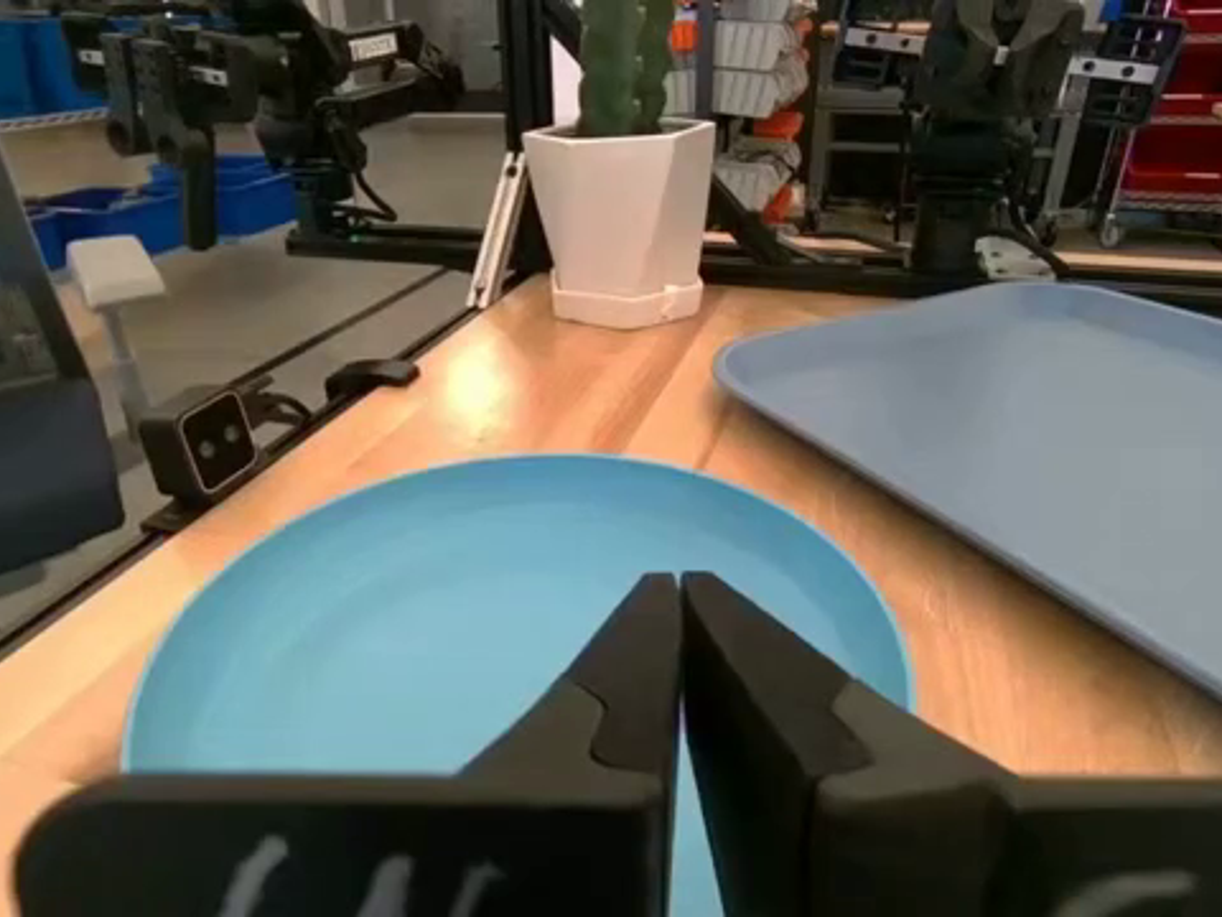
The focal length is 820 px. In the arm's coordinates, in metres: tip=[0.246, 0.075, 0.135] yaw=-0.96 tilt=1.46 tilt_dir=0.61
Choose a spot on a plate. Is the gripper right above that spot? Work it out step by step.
Plate: at (490, 612)
Going straight down, the gripper lands: below the image
Gap right in the image: about -0.059 m
Gap up in the image: about 0.183 m
Image right, in the arm's axes = (cos(yaw), sin(yaw)) = (cos(-0.96), sin(-0.96)) = (0.574, -0.819)
Image up, in the arm's axes = (-sin(yaw), cos(yaw)) = (0.819, 0.574)
Move = gap right * image right + gap up * image up = -0.059 * (0.574, -0.819) + 0.183 * (0.819, 0.574) = (0.116, 0.153) m
Target = tip + move = (0.246, 0.075) + (0.116, 0.153) = (0.362, 0.228) m
Distance to move = sqrt(0.116^2 + 0.153^2) = 0.192 m
Lined up (within 0.02 m)? 0.192 >= 0.02, so no
